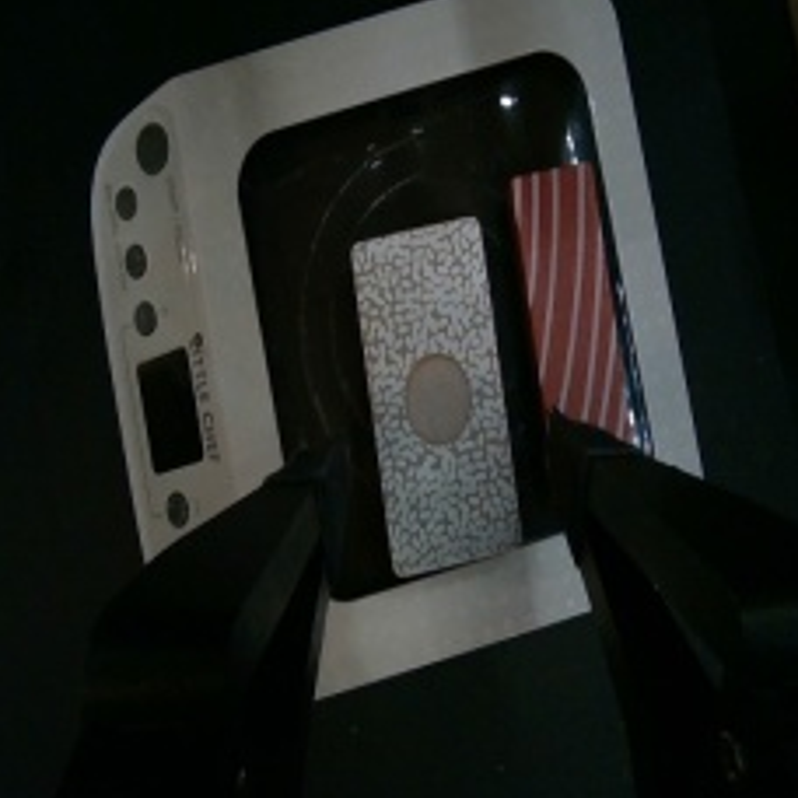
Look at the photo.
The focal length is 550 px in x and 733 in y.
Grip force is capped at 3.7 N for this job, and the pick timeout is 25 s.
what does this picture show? A dim wrist-camera view of two patterned rectangular pieces on the dark panel of a pale appliance, with black gripper fingers in the foreground.
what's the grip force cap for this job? The grip force cap is 3.7 N.
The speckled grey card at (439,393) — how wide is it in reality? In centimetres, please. About 3.8cm across.
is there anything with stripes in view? Yes, there is.
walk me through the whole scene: A pale appliance with a dark glossy panel, round buttons and a small dark display sits on a dark surface. A speckled grey rectangular piece with a plain oval spot lies on the panel, with a red piece with pale curved stripes to its right. Two black gripper fingers reach in from the bottom, and the lighting is dim.
